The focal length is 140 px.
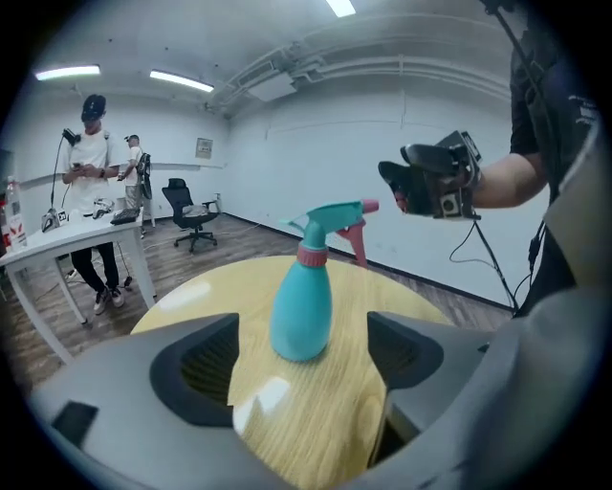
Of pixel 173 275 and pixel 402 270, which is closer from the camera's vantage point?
pixel 173 275

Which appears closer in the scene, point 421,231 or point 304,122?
point 421,231

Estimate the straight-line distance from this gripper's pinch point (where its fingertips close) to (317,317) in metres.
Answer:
0.076

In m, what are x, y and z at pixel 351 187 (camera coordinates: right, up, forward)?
(0.784, 0.947, 2.336)

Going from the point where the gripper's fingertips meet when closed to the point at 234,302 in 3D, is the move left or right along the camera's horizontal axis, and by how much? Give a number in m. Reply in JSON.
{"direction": "left", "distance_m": 0.158}

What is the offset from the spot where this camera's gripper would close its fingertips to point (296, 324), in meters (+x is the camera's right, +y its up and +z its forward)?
(-0.019, -0.052, 0.057)

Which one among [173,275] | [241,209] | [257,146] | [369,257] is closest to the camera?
[173,275]

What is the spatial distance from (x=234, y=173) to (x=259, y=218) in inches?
69.94

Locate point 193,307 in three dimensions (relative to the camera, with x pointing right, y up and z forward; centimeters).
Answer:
(-22.6, -13.3, 23.3)

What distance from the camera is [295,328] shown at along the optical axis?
0.550 ft

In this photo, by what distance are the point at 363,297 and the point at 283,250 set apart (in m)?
2.274

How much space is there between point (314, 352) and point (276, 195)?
132.74 inches

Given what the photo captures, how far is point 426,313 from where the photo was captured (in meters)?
0.271

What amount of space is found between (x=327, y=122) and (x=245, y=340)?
3183 millimetres

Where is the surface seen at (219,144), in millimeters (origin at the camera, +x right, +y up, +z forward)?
(-2833, 3217, 3777)

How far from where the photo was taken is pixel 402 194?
0.206 meters

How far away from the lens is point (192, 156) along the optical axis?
3324 millimetres

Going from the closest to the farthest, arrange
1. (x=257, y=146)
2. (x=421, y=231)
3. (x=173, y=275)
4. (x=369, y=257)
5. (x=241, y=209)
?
(x=173, y=275) < (x=421, y=231) < (x=369, y=257) < (x=257, y=146) < (x=241, y=209)

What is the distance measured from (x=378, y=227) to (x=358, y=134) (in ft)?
5.336

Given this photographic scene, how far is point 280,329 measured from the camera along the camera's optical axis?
0.175 meters

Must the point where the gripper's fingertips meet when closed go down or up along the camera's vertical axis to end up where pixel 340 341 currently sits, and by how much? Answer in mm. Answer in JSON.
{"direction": "down", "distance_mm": 116}

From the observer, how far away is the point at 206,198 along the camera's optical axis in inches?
162.43

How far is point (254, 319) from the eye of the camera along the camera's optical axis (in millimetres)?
242

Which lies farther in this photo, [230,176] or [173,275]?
[230,176]

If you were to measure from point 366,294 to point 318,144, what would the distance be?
2.899 m

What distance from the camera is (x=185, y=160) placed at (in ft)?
10.482

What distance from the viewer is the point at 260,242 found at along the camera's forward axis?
271.2 cm
